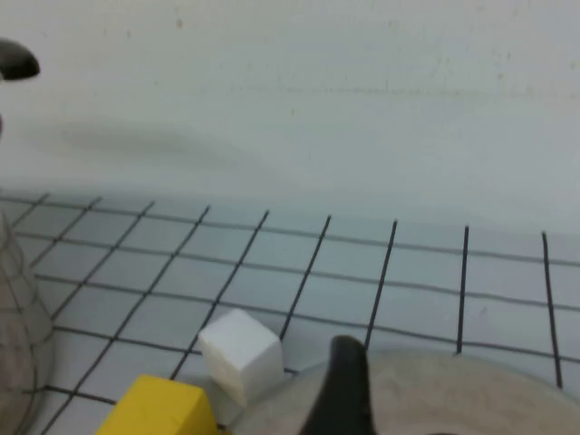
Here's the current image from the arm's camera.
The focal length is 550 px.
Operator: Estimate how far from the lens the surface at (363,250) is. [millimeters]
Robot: 389 millimeters.
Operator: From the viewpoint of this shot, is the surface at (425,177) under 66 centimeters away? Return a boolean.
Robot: True
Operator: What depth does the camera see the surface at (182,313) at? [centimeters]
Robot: 35.0 centimeters.
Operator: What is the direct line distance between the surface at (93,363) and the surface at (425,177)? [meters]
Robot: 0.250 meters.
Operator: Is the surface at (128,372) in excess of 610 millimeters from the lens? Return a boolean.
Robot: False
